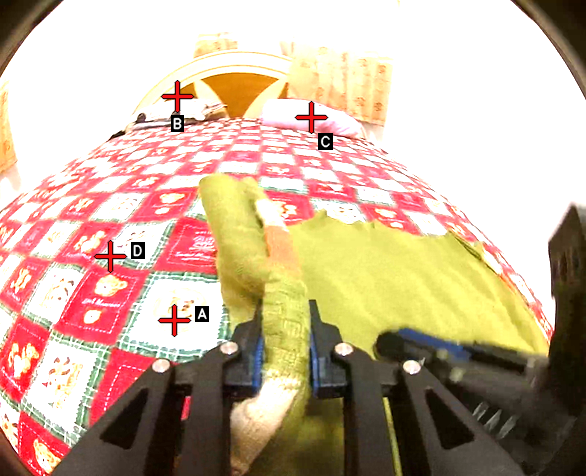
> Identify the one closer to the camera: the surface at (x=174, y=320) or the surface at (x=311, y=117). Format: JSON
{"answer": "surface at (x=174, y=320)"}
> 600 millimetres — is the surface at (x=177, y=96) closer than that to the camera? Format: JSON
{"answer": false}
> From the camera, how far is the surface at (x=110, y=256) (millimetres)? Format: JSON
{"answer_mm": 204}
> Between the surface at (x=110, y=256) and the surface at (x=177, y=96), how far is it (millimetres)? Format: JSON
{"answer_mm": 1611}
